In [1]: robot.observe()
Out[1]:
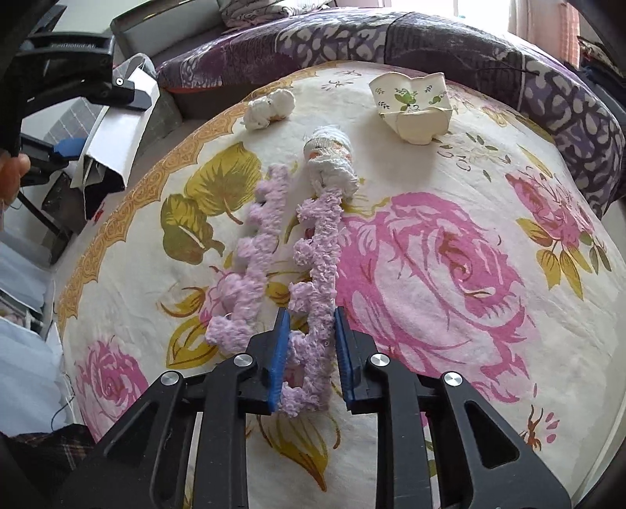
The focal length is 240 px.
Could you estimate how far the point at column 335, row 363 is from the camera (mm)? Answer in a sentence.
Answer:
I'd estimate 118 millimetres.
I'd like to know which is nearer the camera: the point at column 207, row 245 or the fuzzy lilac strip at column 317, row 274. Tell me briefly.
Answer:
Closer: the fuzzy lilac strip at column 317, row 274
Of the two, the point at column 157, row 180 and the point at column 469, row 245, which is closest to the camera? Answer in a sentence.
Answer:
I'd say the point at column 469, row 245.
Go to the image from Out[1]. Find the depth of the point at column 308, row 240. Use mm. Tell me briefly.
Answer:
Approximately 147 millimetres.
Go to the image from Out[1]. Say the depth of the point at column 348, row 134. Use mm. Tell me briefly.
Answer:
Maybe 214 millimetres.
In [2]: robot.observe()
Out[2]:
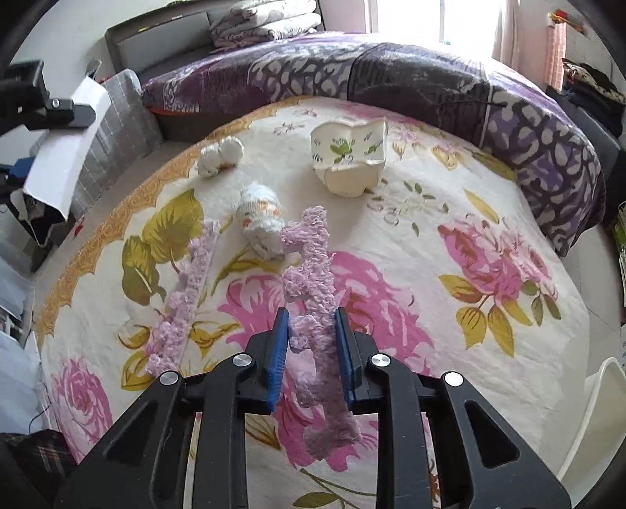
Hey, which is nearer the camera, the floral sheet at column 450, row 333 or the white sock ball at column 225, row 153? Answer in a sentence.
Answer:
The floral sheet is closer.
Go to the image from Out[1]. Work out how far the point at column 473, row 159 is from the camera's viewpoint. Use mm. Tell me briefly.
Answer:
171 millimetres.
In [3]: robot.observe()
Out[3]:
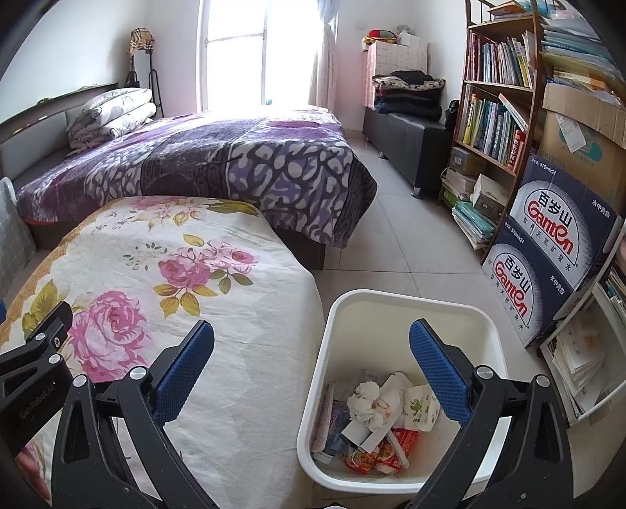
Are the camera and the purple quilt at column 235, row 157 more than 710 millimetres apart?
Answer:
no
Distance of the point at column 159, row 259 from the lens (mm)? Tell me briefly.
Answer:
312 millimetres.
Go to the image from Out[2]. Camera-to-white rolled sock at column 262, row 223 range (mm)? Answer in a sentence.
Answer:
Its depth is about 185 millimetres.
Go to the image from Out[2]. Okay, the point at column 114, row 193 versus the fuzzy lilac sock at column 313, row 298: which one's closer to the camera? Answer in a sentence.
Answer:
The fuzzy lilac sock at column 313, row 298 is the nearer one.
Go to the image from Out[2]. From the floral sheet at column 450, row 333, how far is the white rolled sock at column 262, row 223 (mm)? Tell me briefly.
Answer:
Roughly 163 millimetres in a straight line.
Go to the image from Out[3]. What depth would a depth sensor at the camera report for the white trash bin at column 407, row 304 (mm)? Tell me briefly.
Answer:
Somewhere near 278 millimetres.
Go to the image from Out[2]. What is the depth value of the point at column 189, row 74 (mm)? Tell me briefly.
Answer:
Roughly 627 millimetres.
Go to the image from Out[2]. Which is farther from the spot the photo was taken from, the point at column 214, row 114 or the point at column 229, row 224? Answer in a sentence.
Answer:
The point at column 214, row 114, it's more distant.
